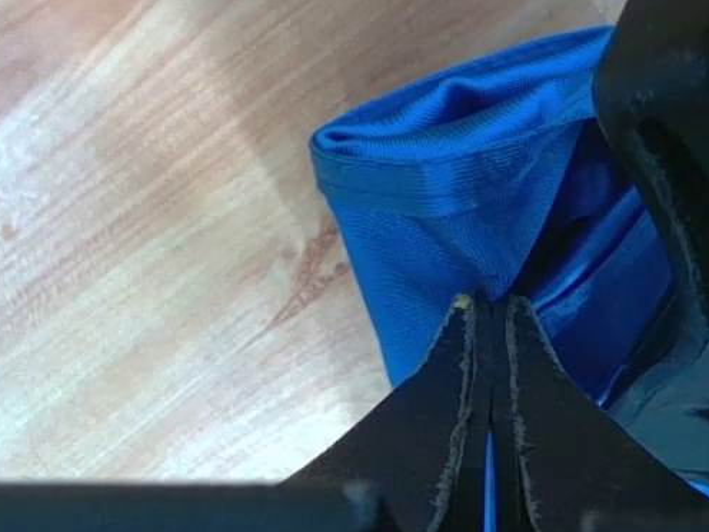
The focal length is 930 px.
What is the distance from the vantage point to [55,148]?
166 mm

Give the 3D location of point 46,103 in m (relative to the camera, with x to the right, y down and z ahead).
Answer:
(-0.051, -0.028, 0.164)

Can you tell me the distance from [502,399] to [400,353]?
6.5 cm

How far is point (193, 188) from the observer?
0.173 meters

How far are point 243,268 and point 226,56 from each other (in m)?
0.039

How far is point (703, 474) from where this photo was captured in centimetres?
15.2

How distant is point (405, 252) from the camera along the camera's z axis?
149 millimetres

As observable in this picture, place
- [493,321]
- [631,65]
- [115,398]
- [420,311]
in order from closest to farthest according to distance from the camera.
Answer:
1. [631,65]
2. [493,321]
3. [420,311]
4. [115,398]

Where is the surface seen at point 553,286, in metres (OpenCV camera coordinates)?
(0.034, 0.003, 0.152)

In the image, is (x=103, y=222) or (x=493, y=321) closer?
(x=493, y=321)

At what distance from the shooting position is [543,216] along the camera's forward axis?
0.490ft

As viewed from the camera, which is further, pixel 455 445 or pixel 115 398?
pixel 115 398

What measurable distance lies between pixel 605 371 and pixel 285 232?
0.213 ft

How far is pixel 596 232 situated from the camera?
0.505 ft

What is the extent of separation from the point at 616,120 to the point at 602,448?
32mm

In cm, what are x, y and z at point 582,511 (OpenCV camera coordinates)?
(1.8, 1.9, 7.1)

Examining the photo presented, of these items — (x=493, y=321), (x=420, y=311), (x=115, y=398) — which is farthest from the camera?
(x=115, y=398)

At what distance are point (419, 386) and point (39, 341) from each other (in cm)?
9.6

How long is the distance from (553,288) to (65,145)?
87 millimetres

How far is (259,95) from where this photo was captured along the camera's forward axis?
170 mm

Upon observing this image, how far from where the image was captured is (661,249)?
15.7cm

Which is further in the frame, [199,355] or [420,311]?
[199,355]

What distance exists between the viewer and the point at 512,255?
14.5cm
